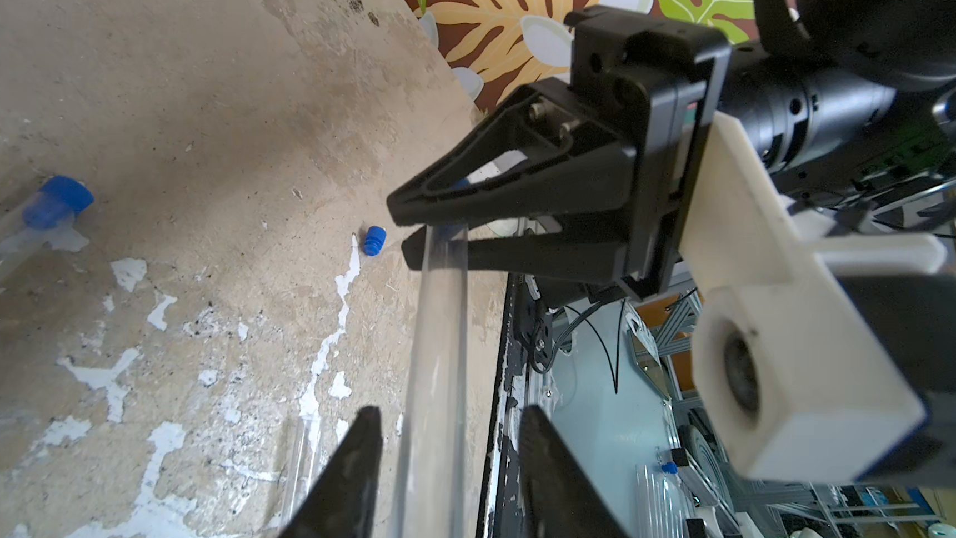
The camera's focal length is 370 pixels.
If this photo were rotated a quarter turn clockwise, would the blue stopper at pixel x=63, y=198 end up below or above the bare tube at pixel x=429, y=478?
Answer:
above
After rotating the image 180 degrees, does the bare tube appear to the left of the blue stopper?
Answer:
yes
